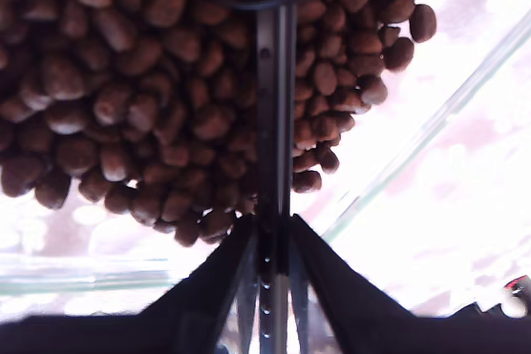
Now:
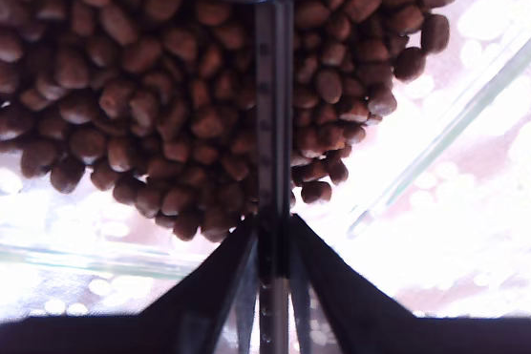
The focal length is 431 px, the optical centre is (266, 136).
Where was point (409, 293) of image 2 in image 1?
hidden
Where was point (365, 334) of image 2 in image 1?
on the gripper
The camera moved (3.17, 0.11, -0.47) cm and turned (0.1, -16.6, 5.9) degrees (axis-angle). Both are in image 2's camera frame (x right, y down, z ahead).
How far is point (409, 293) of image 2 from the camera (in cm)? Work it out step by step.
In image 1: hidden, so can't triangulate
Depth ~ 27.8 cm
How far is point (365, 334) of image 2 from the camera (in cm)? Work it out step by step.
In image 1: it moves with the camera, so can't triangulate
Depth ~ 5.9 cm
